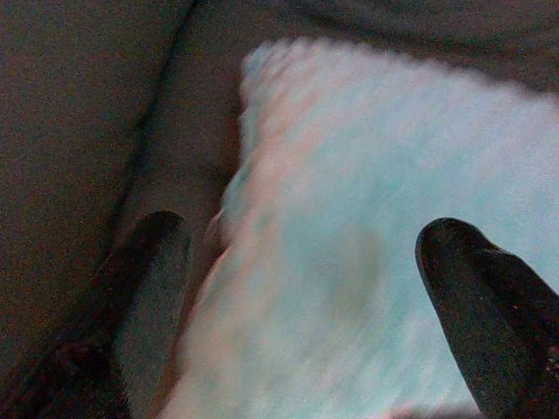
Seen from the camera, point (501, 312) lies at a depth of 2.6 in.
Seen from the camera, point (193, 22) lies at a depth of 13.0 in.
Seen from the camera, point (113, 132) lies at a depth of 8.5 in.
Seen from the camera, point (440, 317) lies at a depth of 3.7 in.
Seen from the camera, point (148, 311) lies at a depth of 2.8 in.
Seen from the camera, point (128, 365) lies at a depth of 2.5 in.
